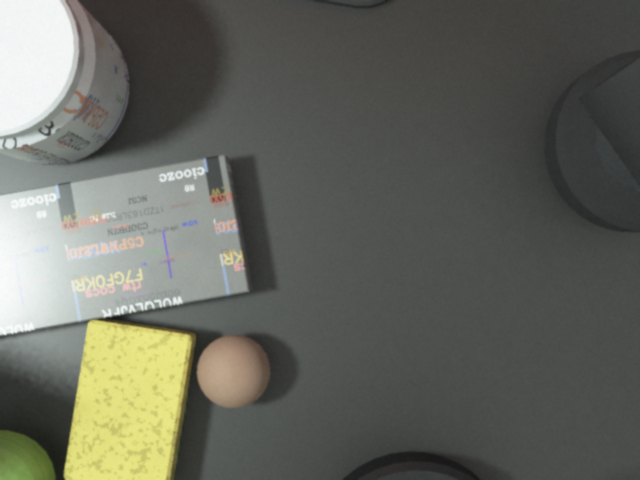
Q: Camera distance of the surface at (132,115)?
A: approximately 21.9 in
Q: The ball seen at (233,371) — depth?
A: approximately 20.3 in
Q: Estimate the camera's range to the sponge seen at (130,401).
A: approximately 20.7 in
